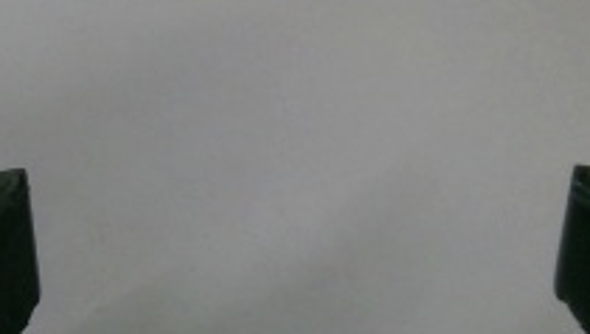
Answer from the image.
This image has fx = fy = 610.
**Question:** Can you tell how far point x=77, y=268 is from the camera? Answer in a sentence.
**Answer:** From the lens, point x=77, y=268 is about 13.0 centimeters away.

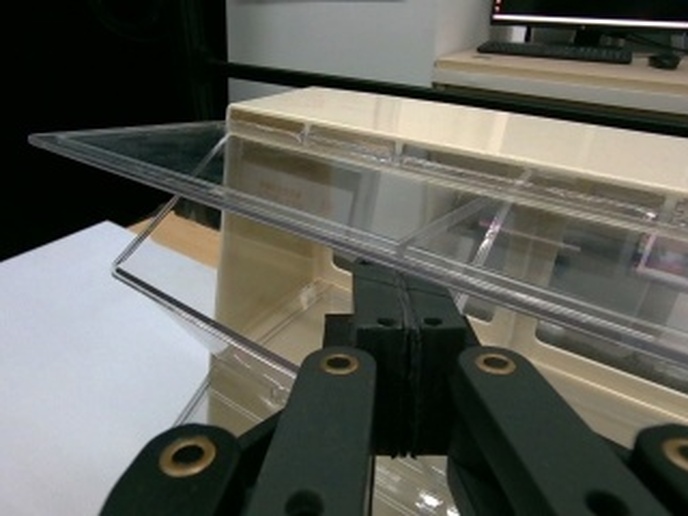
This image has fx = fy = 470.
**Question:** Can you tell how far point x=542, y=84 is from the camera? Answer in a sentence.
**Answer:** From the lens, point x=542, y=84 is about 116.0 centimeters away.

